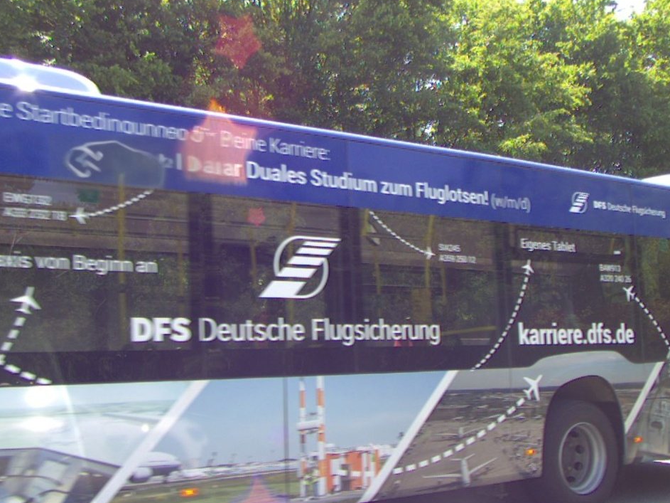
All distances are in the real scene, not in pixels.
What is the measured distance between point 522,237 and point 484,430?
376 cm

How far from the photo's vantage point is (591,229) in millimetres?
6530

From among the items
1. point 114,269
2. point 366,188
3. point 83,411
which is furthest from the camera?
point 366,188

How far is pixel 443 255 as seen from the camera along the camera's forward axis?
8633 millimetres

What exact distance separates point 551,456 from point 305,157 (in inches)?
123

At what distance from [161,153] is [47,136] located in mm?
707

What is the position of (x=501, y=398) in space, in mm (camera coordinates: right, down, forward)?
(1318, 1134, 5660)

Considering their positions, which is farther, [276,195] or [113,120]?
[276,195]

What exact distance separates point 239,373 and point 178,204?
241 cm

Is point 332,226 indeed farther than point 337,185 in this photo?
Yes

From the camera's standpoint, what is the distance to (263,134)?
4.79 m

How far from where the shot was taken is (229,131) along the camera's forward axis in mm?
4613

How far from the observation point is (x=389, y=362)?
199 inches

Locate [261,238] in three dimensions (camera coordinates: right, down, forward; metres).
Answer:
(-0.75, -0.12, 7.14)

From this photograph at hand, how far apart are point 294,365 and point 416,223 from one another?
1.41m

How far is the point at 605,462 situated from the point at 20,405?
4.96 m

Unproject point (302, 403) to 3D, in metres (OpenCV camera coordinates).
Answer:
(-0.22, 0.97, 4.62)

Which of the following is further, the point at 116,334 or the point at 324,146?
the point at 324,146

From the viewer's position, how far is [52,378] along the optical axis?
3724 mm

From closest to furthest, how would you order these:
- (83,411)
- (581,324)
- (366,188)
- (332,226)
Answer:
(83,411) < (366,188) < (332,226) < (581,324)

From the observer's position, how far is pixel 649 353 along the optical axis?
675cm

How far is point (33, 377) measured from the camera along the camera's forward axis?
3.78 meters

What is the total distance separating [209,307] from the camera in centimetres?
526
